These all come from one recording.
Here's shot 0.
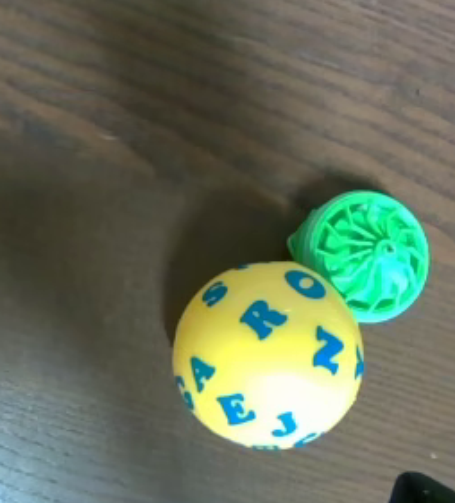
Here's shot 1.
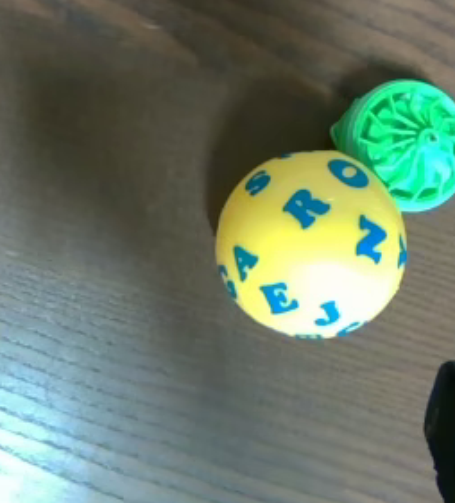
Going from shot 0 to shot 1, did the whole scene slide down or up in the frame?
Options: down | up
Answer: up
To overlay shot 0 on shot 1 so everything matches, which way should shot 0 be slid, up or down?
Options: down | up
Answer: up
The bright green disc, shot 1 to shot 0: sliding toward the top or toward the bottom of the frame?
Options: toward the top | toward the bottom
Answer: toward the bottom
